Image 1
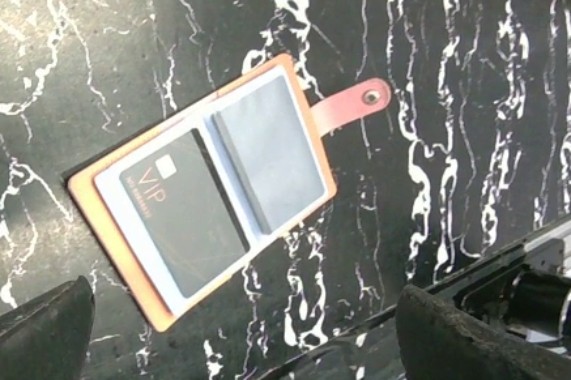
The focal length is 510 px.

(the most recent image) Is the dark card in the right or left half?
left
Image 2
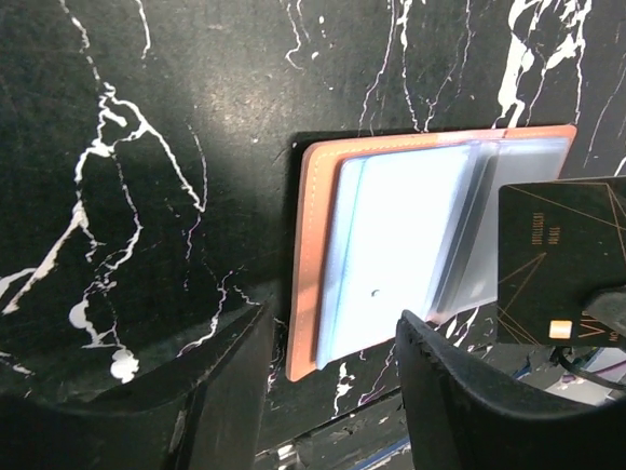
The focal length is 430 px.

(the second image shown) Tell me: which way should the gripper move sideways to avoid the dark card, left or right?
left
